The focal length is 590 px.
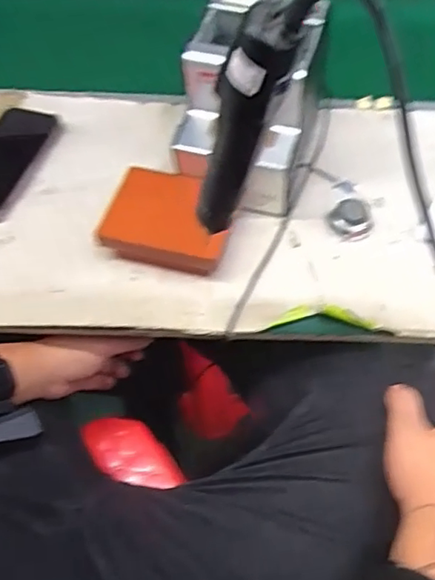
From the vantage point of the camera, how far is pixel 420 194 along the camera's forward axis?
0.666 metres

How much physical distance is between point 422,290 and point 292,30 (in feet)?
1.173

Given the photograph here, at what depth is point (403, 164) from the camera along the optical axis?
68.8cm

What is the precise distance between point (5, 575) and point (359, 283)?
41.8 cm

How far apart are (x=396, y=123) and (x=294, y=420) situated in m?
0.403

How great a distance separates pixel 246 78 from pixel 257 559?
35.3 centimetres

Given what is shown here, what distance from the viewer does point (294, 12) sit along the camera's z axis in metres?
0.310

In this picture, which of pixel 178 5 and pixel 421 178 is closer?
pixel 421 178

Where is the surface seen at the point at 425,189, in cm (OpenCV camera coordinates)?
(24.0, -11.5, 66.8)

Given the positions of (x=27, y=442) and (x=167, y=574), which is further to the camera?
(x=27, y=442)

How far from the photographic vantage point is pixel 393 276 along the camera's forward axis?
61.1 cm

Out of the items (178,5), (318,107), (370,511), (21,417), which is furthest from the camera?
(178,5)

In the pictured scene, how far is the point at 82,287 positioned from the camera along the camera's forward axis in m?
0.634

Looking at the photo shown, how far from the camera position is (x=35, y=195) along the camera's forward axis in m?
0.717

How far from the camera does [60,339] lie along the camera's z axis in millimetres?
639

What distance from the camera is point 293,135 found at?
24.52 inches

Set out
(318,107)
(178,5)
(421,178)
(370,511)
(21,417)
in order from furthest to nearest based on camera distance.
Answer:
(178,5) → (318,107) → (421,178) → (21,417) → (370,511)

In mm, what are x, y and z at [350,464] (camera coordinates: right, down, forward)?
(110, 145, 471)

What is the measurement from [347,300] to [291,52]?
318 millimetres

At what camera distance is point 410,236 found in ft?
2.106

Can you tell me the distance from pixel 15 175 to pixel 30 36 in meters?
0.436

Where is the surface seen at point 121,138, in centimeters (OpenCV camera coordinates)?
(-12.6, -20.0, 80.5)

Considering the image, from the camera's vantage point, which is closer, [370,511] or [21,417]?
[370,511]
